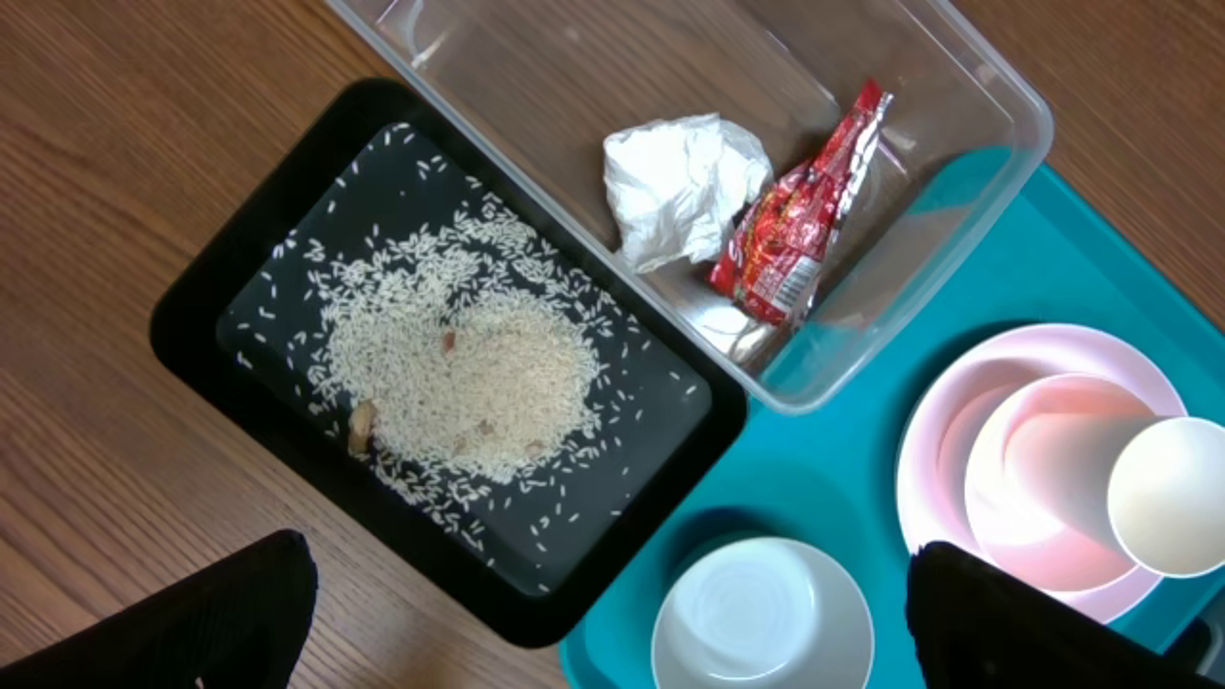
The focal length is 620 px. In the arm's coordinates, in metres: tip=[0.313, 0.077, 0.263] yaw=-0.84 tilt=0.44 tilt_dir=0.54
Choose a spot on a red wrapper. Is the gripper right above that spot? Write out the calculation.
Red wrapper: at (768, 268)
Where the gripper would land: (572, 393)
Offset right in the picture ≈ 0.102 m
Offset up in the picture ≈ 0.070 m
Picture right, in the arm's axes = (cos(yaw), sin(yaw)) = (cos(-0.84), sin(-0.84)) = (0.667, -0.745)
Picture up, in the arm's axes = (-sin(yaw), cos(yaw)) = (0.745, 0.667)
Move = offset right * picture right + offset up * picture up = 0.102 * (0.667, -0.745) + 0.070 * (0.745, 0.667) = (0.120, -0.029) m
Goal = tip + move = (0.313, 0.077) + (0.120, -0.029) = (0.433, 0.048) m
Length of the move = sqrt(0.120^2 + (-0.029)^2) = 0.123 m
Lined up (within 0.02 m)? 0.123 >= 0.02, so no
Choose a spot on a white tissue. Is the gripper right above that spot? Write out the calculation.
White tissue: at (686, 165)
Where the gripper would land: (572, 393)
Offset right in the picture ≈ 0.054 m
Offset up in the picture ≈ 0.119 m
Picture right, in the arm's axes = (cos(yaw), sin(yaw)) = (cos(-0.84), sin(-0.84)) = (0.667, -0.745)
Picture up, in the arm's axes = (-sin(yaw), cos(yaw)) = (0.745, 0.667)
Move = offset right * picture right + offset up * picture up = 0.054 * (0.667, -0.745) + 0.119 * (0.745, 0.667) = (0.125, 0.039) m
Goal = tip + move = (0.313, 0.077) + (0.125, 0.039) = (0.438, 0.116) m
Length of the move = sqrt(0.125^2 + 0.039^2) = 0.131 m
Lined up (within 0.02 m)? 0.131 >= 0.02, so no
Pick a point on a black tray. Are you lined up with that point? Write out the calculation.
Black tray: at (215, 299)
Where the gripper would land: (572, 393)
Offset right in the picture ≈ -0.197 m
Offset up in the picture ≈ 0.052 m
Picture right, in the arm's axes = (cos(yaw), sin(yaw)) = (cos(-0.84), sin(-0.84)) = (0.667, -0.745)
Picture up, in the arm's axes = (-sin(yaw), cos(yaw)) = (0.745, 0.667)
Move = offset right * picture right + offset up * picture up = -0.197 * (0.667, -0.745) + 0.052 * (0.745, 0.667) = (-0.093, 0.181) m
Goal = tip + move = (0.313, 0.077) + (-0.093, 0.181) = (0.220, 0.258) m
Length of the move = sqrt((-0.093)^2 + 0.181^2) = 0.203 m
Lined up (within 0.02 m)? 0.203 >= 0.02, so no
